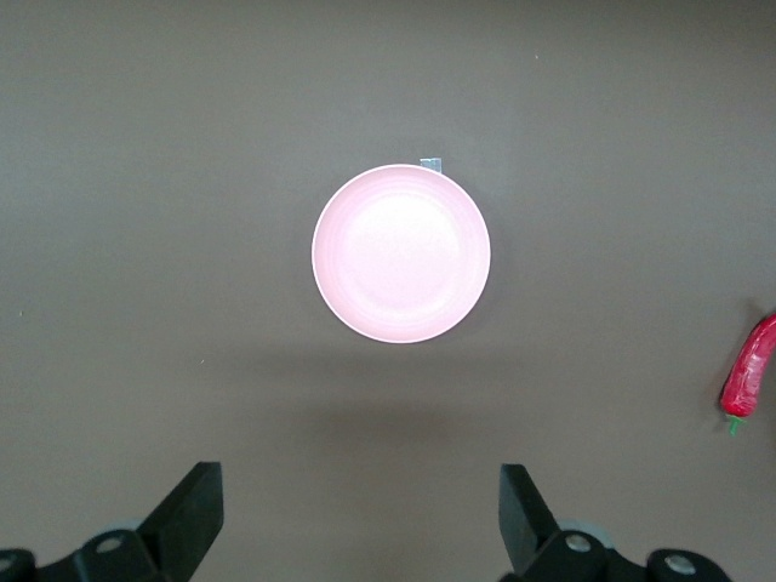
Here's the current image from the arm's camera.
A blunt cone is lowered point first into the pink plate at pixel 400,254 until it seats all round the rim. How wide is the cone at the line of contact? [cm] 18.3
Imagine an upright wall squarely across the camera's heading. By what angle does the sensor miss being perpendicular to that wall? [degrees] 5
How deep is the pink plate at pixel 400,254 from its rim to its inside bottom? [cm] 1.3
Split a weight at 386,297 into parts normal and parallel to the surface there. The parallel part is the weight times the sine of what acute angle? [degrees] 1
